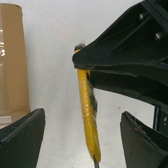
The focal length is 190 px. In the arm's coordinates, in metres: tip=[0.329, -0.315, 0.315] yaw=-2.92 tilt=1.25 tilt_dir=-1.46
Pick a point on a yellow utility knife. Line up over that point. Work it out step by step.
Yellow utility knife: at (89, 115)
Where the gripper would land: (45, 144)
Error right in the picture ≈ 0.011 m
Error up in the picture ≈ 0.004 m
Picture right, in the arm's axes = (cos(yaw), sin(yaw)) = (cos(-2.92), sin(-2.92)) = (-0.976, -0.220)
Picture up, in the arm's axes = (-sin(yaw), cos(yaw)) = (0.220, -0.976)
Move = error right × picture right + error up × picture up = 0.011 × (-0.976, -0.220) + 0.004 × (0.220, -0.976) = (-0.010, -0.006) m
New position = tip + move = (0.329, -0.315) + (-0.010, -0.006) = (0.319, -0.321) m
Distance to move = √((-0.010)² + (-0.006)²) = 0.012 m
Lined up already (within 0.02 m)? 0.012 < 0.02, so yes
